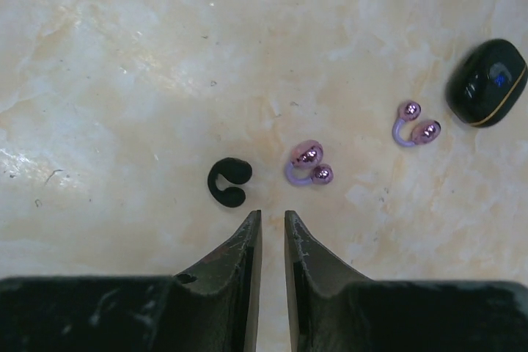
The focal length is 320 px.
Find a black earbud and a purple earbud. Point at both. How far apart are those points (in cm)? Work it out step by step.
Black earbud: pixel (232, 168), depth: about 16.9 cm
Purple earbud: pixel (306, 154), depth: about 17.7 cm
Offset in the image plane: about 4.0 cm
Depth offset = 17.7 - 16.9 = 0.8 cm
Total distance = sqrt(offset in the image plane^2 + depth offset^2) = sqrt(4.0^2 + 0.8^2) = 4.1 cm
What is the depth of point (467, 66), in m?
0.199
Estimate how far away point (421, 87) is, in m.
0.206
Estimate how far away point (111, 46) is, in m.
0.148
